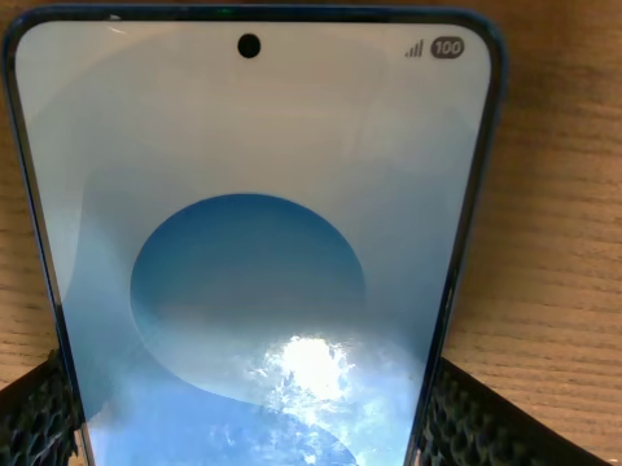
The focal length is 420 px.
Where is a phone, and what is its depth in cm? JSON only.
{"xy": [254, 137], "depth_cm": 6.7}
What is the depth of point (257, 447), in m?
0.092
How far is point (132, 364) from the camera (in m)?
0.084
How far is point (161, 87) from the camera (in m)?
0.064
